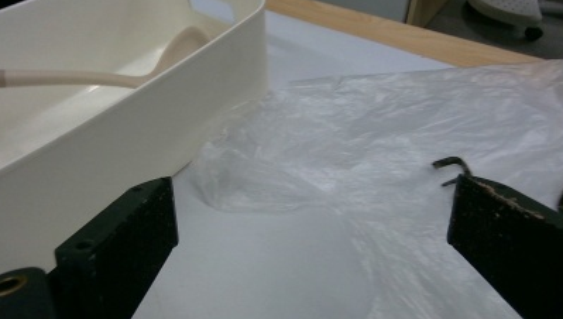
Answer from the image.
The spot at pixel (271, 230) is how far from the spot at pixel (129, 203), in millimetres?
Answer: 148 millimetres
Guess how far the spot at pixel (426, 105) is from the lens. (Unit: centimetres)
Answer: 28.1 centimetres
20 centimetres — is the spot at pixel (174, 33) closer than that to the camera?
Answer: no
